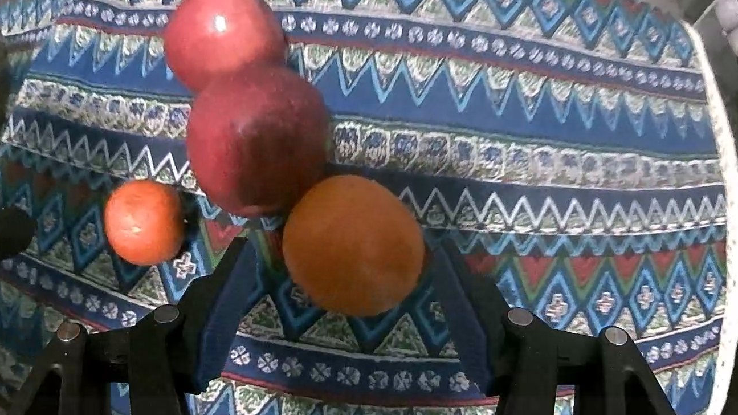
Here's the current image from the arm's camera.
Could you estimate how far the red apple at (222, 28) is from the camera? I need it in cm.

approximately 15.2 cm

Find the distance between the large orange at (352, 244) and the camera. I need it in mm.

approximately 129 mm

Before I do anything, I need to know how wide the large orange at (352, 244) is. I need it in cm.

approximately 5.9 cm

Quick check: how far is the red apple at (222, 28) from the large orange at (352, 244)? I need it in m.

approximately 0.114 m

